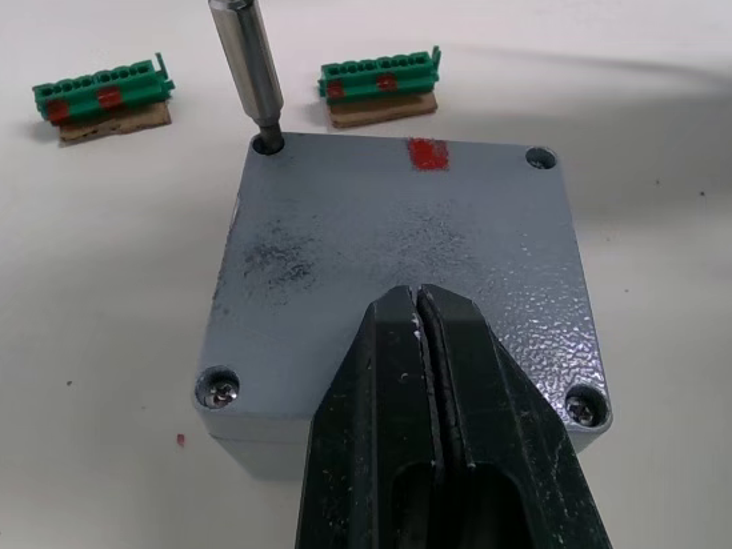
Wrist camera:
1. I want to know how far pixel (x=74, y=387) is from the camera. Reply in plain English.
Pixel (x=74, y=387) lies at roughly 132 mm from the camera.
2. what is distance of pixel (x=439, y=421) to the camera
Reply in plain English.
The depth of pixel (x=439, y=421) is 63 mm.
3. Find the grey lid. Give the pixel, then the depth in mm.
(x=407, y=244), 110 mm
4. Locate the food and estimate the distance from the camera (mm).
I don't see any food in this image.
